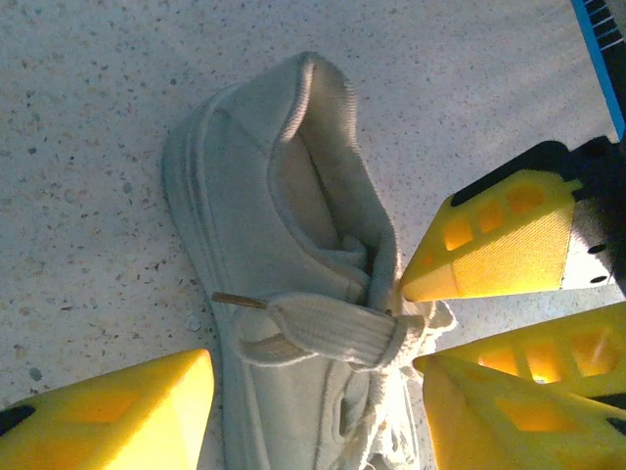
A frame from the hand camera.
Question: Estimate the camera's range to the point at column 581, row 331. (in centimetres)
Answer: 9.8 centimeters

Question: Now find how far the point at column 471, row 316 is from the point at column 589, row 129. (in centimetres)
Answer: 36.8 centimeters

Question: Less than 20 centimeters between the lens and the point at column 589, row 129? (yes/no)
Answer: No

